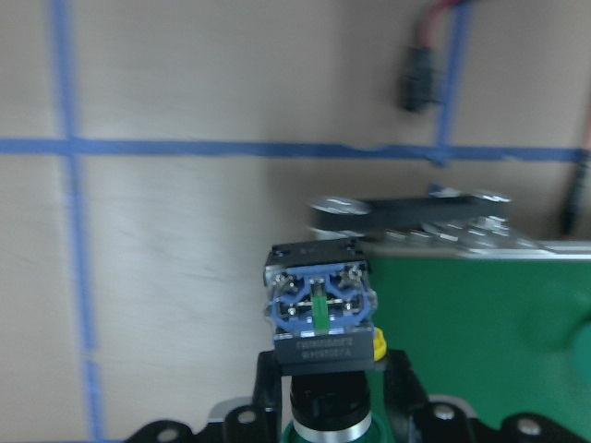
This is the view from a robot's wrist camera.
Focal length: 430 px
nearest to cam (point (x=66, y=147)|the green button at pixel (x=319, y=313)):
the green button at pixel (x=319, y=313)
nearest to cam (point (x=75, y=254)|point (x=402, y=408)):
point (x=402, y=408)
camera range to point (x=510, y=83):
27 centimetres
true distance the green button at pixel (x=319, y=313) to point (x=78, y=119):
20 centimetres
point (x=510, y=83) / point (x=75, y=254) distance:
30 centimetres
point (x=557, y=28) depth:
26 centimetres
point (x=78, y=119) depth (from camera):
25 centimetres
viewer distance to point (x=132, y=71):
25 centimetres
